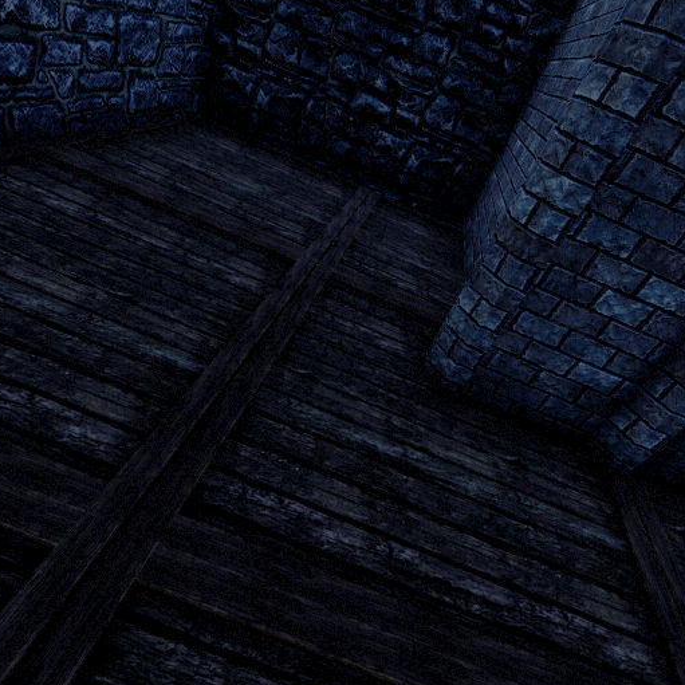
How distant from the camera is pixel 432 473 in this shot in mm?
2727

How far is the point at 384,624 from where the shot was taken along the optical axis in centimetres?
193

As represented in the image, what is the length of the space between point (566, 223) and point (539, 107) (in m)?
3.41

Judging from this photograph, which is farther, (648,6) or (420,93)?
(420,93)

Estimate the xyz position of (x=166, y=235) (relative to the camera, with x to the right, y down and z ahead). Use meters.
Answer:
(-1.54, -0.95, 3.87)

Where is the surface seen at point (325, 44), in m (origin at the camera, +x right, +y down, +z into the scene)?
(-0.24, -4.43, 6.33)

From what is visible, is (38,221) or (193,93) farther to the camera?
(193,93)

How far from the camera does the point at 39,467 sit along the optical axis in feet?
6.54

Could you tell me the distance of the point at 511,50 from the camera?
5.94 meters

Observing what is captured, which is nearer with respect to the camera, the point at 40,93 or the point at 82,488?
the point at 82,488

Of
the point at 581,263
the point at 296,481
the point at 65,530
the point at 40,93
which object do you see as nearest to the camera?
the point at 65,530

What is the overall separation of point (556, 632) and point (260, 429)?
190 cm

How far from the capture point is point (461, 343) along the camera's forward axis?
3.24 metres

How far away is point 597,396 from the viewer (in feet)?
10.4

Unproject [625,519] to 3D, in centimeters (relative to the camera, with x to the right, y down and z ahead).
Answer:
(198, 123, 290)

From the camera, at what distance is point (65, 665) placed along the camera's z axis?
1536mm

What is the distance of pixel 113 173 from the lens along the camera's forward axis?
4362 mm

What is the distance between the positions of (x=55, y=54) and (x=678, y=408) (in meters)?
6.19

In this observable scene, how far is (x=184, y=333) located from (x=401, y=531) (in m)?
1.88

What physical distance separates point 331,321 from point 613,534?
2565 millimetres

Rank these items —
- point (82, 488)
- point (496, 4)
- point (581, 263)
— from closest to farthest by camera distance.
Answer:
point (82, 488), point (581, 263), point (496, 4)

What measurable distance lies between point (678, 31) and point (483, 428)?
2584 mm

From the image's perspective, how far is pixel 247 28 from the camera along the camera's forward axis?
6.34 meters
